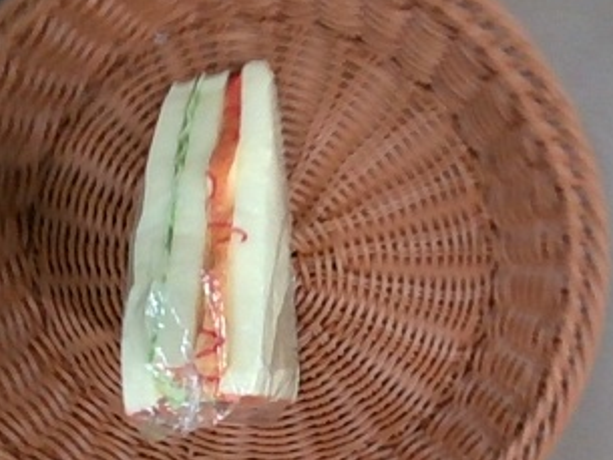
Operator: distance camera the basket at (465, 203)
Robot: It's 35.2 cm away.
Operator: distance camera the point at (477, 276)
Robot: It's 35.8 cm away.
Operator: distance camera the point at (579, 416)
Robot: It's 37.4 cm away.
